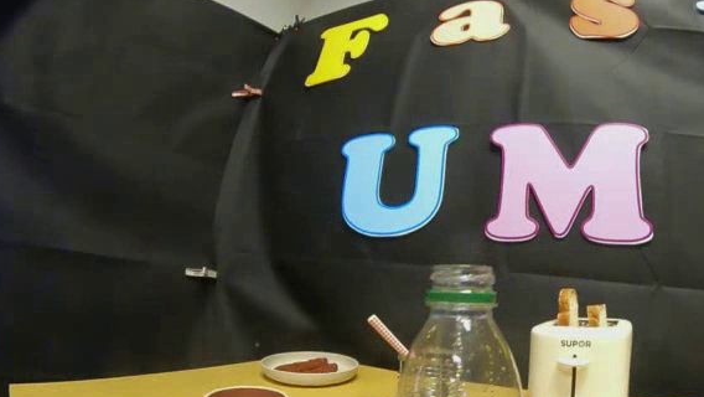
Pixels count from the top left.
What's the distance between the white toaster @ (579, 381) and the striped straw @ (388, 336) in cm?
29.1 cm.

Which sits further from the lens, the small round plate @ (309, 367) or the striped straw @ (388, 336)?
The small round plate.

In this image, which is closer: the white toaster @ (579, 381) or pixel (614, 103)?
The white toaster @ (579, 381).

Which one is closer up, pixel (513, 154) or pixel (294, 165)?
Pixel (513, 154).

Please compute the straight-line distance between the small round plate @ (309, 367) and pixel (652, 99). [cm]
97.9 cm.

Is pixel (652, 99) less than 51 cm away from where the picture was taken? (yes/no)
No.

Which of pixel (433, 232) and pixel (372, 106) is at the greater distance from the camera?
Pixel (372, 106).

